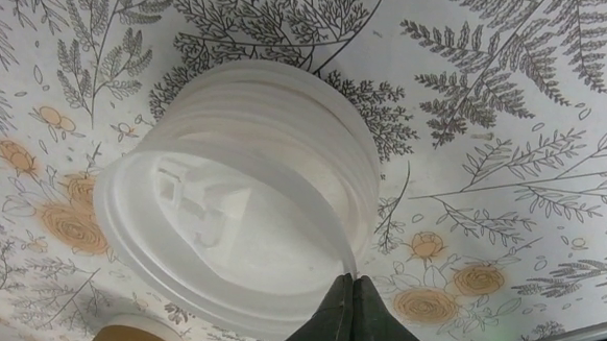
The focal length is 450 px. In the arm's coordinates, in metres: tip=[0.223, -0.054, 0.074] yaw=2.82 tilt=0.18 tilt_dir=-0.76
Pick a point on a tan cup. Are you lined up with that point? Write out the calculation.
Tan cup: pixel (136, 340)
Spot straight below the gripper: (370, 203)
Gap right in the picture ≈ -0.180 m
Gap up in the picture ≈ -0.184 m
Picture right, in the arm's axes = (cos(yaw), sin(yaw)) = (cos(2.82), sin(2.82)) = (-0.949, 0.316)
Picture up, in the arm's axes = (-sin(yaw), cos(yaw)) = (-0.316, -0.949)
Move = gap right * picture right + gap up * picture up = -0.180 * (-0.949, 0.316) + (-0.184) * (-0.316, -0.949) = (0.229, 0.118) m
Goal = tip + move = (0.223, -0.054) + (0.229, 0.118) = (0.452, 0.064) m
Length of the move = sqrt(0.229^2 + 0.118^2) = 0.258 m
Lined up (within 0.02 m)? 0.258 >= 0.02, so no
